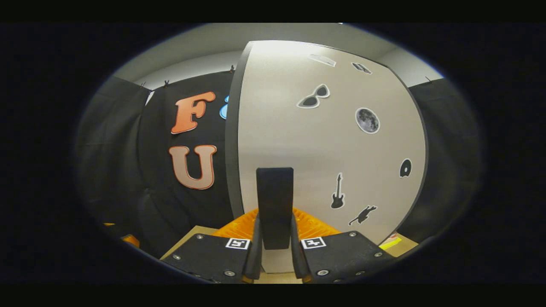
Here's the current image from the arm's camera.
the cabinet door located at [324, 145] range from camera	153 mm.
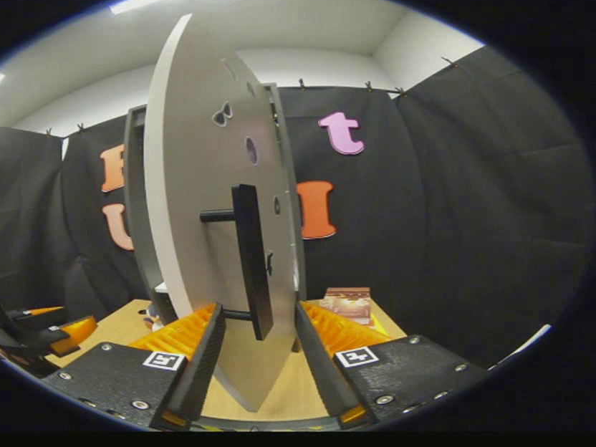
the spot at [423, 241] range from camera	996 mm.
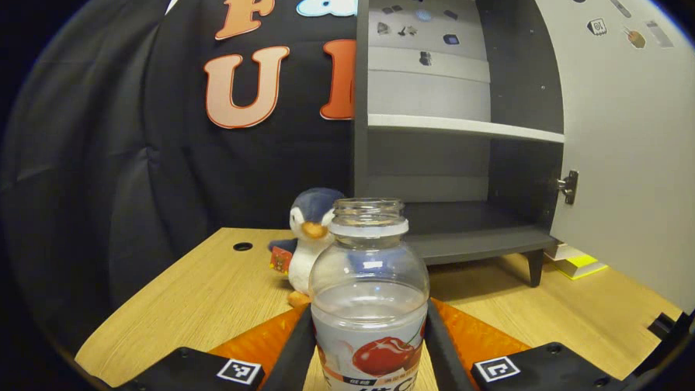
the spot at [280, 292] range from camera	473 mm.
